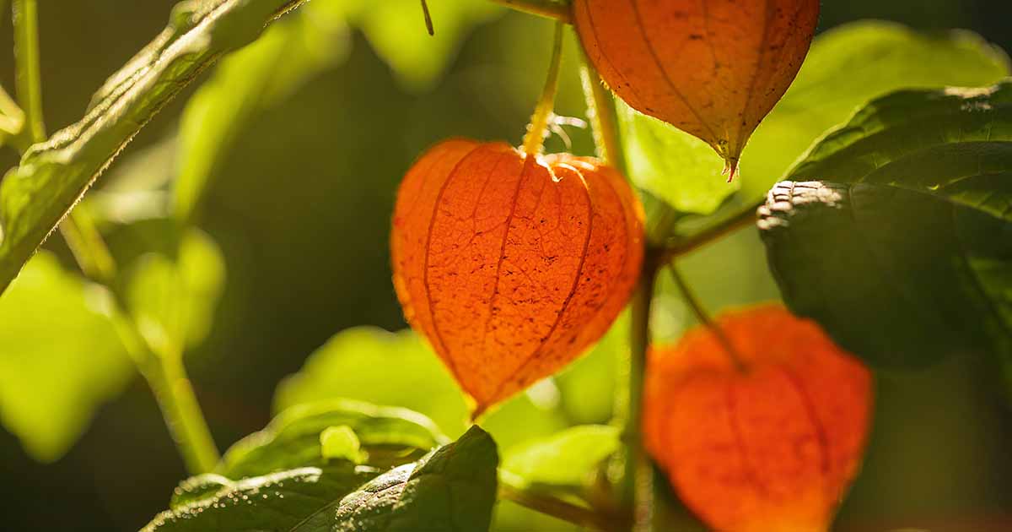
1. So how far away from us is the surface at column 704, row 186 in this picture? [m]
about 0.325 m
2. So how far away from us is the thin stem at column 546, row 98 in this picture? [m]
about 0.304 m
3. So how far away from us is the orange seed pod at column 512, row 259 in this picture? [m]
about 0.279 m
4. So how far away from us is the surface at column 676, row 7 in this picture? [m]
about 0.260 m
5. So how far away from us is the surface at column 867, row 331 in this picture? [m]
about 0.261 m
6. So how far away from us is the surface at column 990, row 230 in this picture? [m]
about 0.262 m
